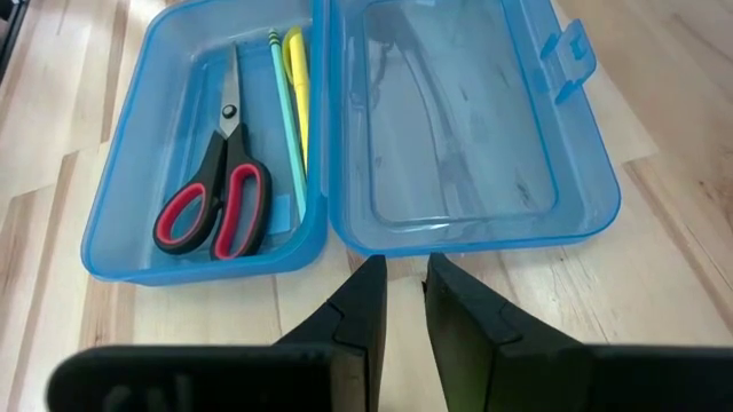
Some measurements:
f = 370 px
**What's nearer the camera in this picture, the spot at (620, 252) or the spot at (375, 90)?**
the spot at (620, 252)

**Camera distance of the spot at (537, 109)? A rough figure will do.**
9 inches

**From the camera, how far is the spot at (702, 339)? A rough figure will do.**
6 inches

